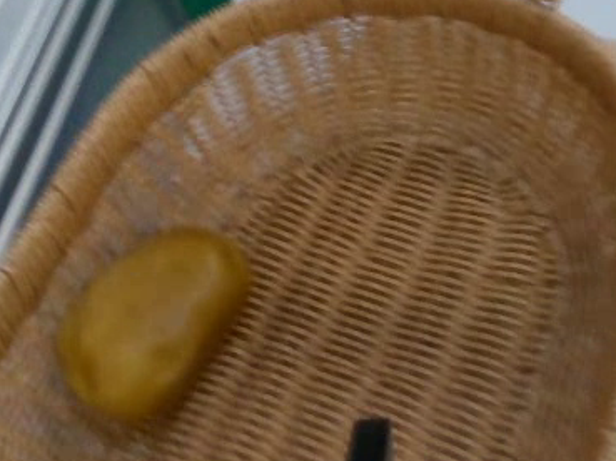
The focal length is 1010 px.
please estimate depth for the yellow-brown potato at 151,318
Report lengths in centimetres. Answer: ~42.0cm
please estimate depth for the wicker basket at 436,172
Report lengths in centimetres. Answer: ~50.0cm
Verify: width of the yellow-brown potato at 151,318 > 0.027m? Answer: Yes
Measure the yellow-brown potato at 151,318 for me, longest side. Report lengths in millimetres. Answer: ~87mm
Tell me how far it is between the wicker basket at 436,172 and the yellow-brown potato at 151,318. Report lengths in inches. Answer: ~6.3in
